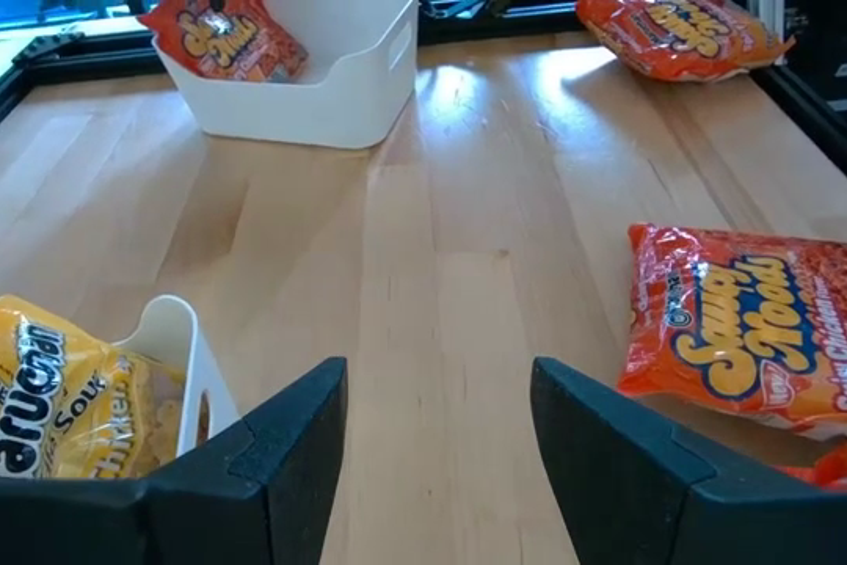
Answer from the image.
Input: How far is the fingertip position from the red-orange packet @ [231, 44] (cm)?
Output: Around 40.3 cm, I'd say.
